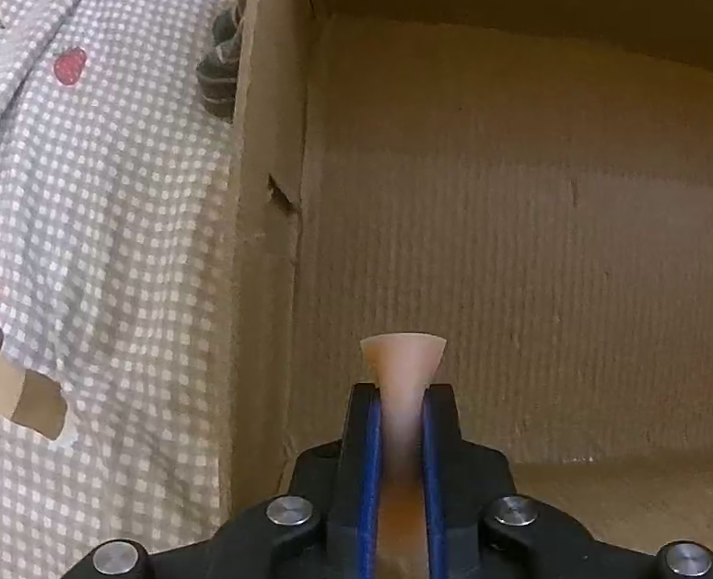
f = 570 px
[request] Please compare point (671, 272) and point (277, 188) and say which is nearer to the camera. Return JSON.
[reply] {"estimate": "point (277, 188)"}
[request] Please compare point (159, 117) and point (666, 133) and say which is nearer to the camera. Return JSON.
[reply] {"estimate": "point (666, 133)"}
[request] Please compare point (705, 526) and point (640, 146) and say which is nearer to the camera. Return JSON.
[reply] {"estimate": "point (705, 526)"}
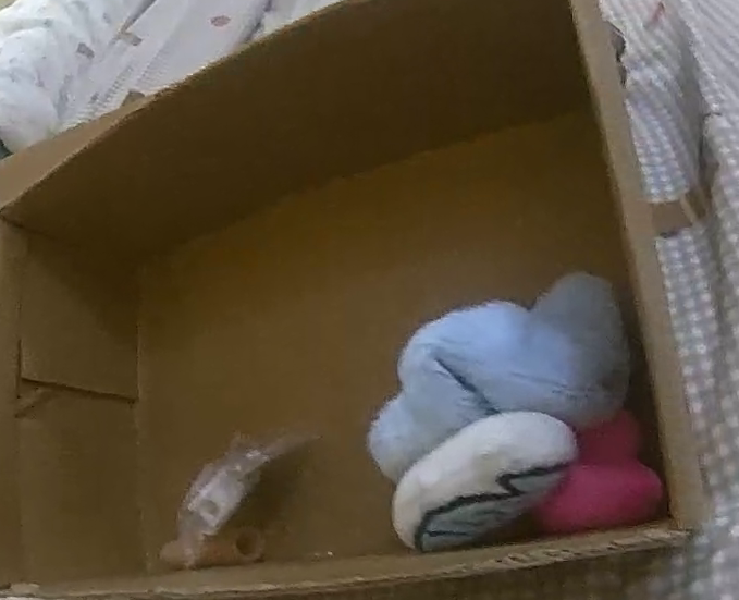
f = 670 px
[request] Please compare point (731, 119) and point (54, 257) and say which is nearer to the camera. Return JSON.
[reply] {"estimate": "point (731, 119)"}
[request] Please compare point (407, 498) and point (39, 591) and say which is nearer to the camera. Return JSON.
[reply] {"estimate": "point (407, 498)"}
[request] Please compare point (706, 476) and point (718, 199) and say which is nearer to the camera. Return JSON.
[reply] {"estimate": "point (706, 476)"}
